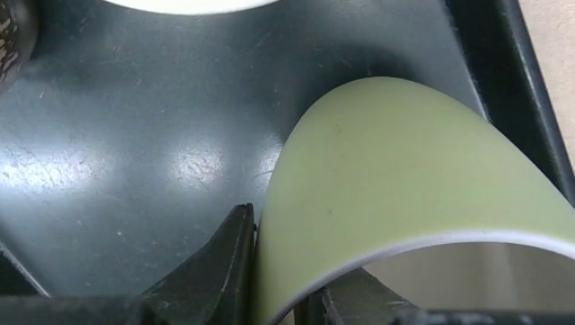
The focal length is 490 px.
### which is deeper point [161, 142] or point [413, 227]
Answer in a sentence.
It would be point [161, 142].

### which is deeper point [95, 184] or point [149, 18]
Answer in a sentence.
It would be point [95, 184].

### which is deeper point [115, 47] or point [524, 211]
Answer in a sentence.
It would be point [115, 47].

